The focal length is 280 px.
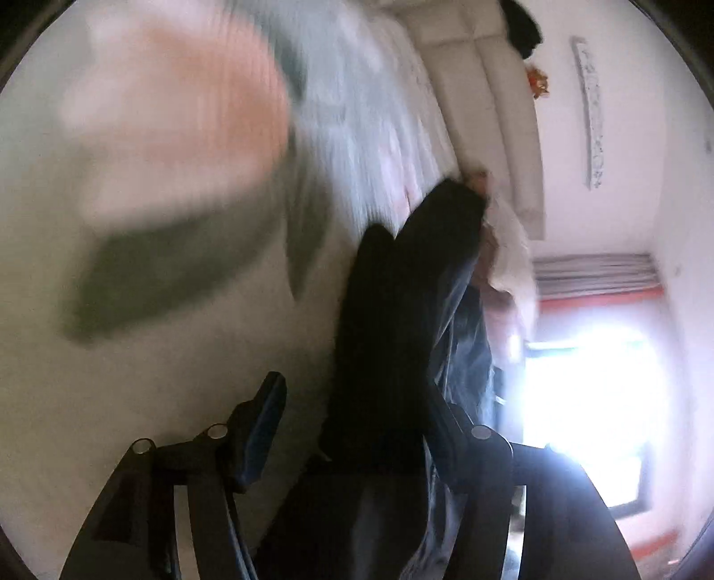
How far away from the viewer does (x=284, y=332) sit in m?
0.137

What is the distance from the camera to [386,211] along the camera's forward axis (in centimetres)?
28.2

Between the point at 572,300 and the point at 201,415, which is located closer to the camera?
the point at 201,415

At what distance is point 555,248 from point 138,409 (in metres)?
2.894

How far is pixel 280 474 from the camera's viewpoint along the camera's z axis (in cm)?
12.3

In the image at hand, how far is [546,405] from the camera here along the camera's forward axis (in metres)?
1.715

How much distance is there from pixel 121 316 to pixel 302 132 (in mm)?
154

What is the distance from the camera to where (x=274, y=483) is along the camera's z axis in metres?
0.119

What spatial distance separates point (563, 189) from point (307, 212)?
7.814 feet

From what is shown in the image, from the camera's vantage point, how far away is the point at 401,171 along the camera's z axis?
1.160 ft

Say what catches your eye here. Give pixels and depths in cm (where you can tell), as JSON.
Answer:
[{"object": "floral bedspread", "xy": [147, 188], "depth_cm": 7.3}, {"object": "bright window", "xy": [594, 402]}, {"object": "beige headboard", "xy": [491, 103], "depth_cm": 116.8}, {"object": "large black jacket", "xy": [402, 330]}]

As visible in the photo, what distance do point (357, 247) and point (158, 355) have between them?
0.167 meters

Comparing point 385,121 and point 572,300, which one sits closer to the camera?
point 385,121

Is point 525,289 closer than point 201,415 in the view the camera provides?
No

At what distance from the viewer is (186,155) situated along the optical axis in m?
0.086

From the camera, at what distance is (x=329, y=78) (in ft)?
0.625

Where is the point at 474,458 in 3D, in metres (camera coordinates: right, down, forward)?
(0.035, 0.044, 0.065)

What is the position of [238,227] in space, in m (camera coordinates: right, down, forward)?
(-0.051, -0.034, 0.113)
